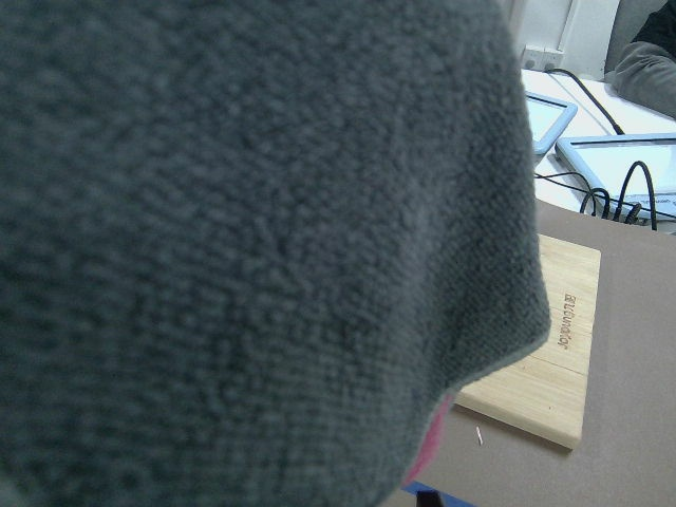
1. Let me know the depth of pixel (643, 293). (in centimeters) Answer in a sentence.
Pixel (643, 293) sits 50.8 cm from the camera.
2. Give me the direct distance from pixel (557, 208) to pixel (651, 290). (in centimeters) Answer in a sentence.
The distance of pixel (557, 208) from pixel (651, 290) is about 14.9 cm.
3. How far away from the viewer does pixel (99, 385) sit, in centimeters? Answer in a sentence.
Relative to the camera, pixel (99, 385) sits at a depth of 7.1 cm.
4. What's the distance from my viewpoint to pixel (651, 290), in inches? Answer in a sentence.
The distance between the lens and pixel (651, 290) is 20.1 in.
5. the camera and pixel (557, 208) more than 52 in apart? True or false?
false
